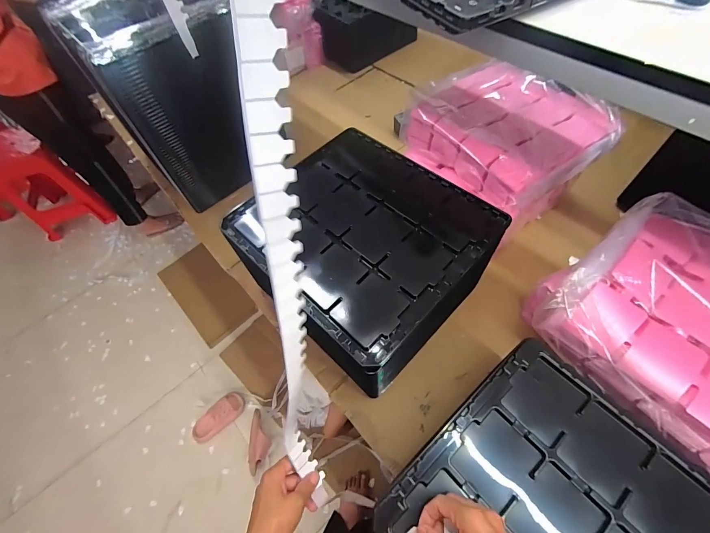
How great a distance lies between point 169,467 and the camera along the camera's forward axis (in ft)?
4.074

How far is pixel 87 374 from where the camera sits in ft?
4.728

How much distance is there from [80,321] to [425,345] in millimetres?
1732

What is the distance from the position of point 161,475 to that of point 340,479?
0.676 metres

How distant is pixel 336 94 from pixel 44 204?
1.838 metres

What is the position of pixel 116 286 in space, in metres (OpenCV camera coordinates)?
(-1.232, 0.102, 1.684)

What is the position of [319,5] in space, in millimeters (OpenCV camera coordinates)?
(-121, -897, 1120)

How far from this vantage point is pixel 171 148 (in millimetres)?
801

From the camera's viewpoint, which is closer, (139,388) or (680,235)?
(680,235)

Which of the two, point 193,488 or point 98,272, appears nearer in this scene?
point 193,488

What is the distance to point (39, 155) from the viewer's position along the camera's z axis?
153.1 cm

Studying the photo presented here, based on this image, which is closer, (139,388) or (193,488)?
(193,488)

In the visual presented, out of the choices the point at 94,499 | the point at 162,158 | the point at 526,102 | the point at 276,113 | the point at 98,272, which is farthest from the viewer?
the point at 98,272

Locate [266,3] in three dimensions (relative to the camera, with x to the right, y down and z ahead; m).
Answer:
(-0.045, -0.133, 0.165)

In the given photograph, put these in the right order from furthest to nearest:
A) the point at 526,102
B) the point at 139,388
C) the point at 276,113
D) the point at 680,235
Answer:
the point at 139,388, the point at 526,102, the point at 680,235, the point at 276,113

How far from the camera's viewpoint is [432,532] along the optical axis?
36.3 centimetres

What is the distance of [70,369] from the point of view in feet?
4.794

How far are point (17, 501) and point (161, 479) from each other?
53.7 centimetres

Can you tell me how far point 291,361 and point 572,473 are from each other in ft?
1.229

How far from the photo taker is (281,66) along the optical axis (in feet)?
3.816

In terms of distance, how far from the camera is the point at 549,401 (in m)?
0.450

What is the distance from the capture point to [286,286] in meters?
0.279

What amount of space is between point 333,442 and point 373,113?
1187 millimetres
